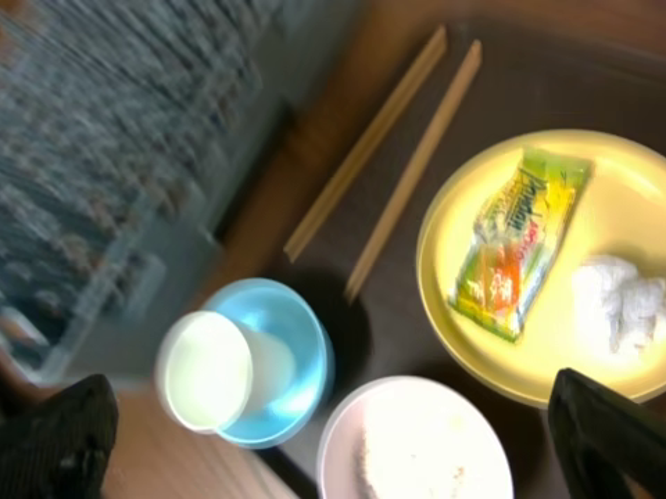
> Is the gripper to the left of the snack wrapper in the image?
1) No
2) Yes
2
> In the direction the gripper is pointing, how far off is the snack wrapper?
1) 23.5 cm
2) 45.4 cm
1
